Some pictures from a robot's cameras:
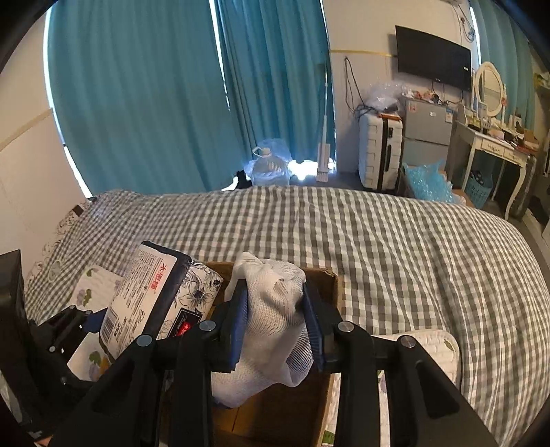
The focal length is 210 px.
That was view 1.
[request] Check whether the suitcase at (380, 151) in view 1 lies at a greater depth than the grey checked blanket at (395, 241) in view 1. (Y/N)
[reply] Y
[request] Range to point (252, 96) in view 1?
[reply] 170.0 cm
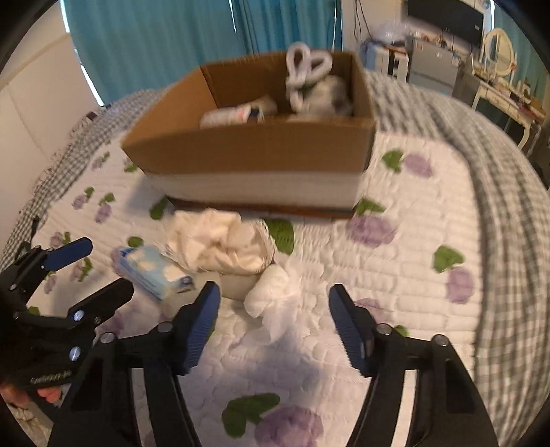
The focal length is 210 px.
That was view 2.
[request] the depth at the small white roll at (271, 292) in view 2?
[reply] 14.8 cm
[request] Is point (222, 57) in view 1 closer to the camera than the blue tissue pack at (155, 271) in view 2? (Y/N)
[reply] N
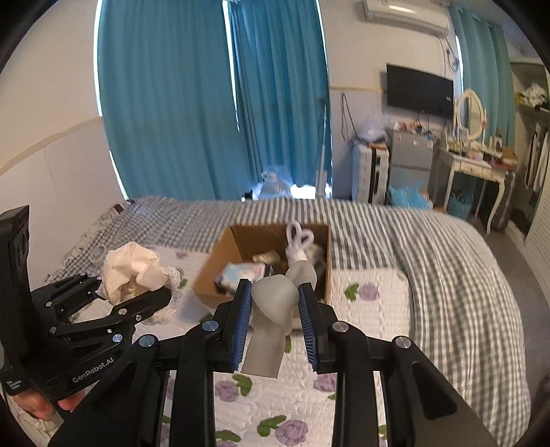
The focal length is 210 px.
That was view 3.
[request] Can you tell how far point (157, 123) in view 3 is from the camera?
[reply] 105.7 cm
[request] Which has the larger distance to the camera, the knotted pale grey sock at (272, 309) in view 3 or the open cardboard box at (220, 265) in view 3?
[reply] The open cardboard box
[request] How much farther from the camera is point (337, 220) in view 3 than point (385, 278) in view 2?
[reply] 41.7 cm
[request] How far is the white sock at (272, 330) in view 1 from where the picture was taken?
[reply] 10.7 cm
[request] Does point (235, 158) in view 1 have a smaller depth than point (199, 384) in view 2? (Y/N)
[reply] N
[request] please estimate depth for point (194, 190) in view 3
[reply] 151.1 cm
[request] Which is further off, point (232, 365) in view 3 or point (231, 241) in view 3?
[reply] Point (231, 241) in view 3
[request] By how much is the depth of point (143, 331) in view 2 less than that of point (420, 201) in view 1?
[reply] 22.2 cm
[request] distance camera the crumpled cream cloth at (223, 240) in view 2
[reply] 17.2 cm
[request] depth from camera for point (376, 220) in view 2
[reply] 19.1 cm
